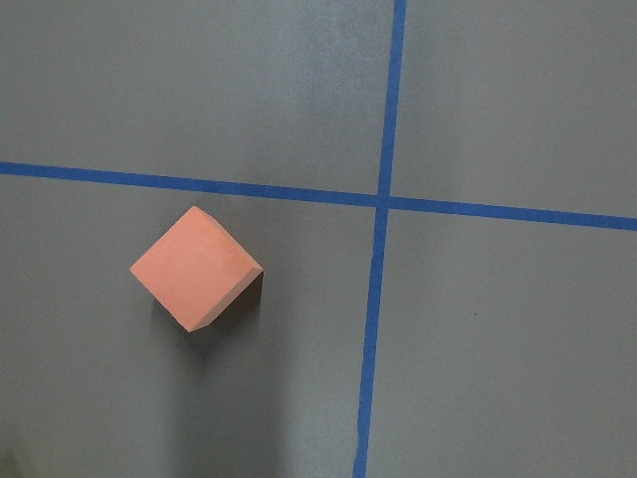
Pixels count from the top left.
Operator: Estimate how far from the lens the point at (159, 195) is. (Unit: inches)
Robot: The point at (159, 195) sits about 14.8 in away.
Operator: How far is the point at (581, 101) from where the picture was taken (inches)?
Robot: Somewhere near 14.9 in.
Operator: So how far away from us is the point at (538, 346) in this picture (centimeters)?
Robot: Looks like 36.4 cm.
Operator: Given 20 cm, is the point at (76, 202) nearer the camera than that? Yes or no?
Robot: No
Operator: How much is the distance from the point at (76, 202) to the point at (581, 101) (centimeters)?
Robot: Around 42.5 cm.
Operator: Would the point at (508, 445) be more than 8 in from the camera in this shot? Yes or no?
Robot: Yes
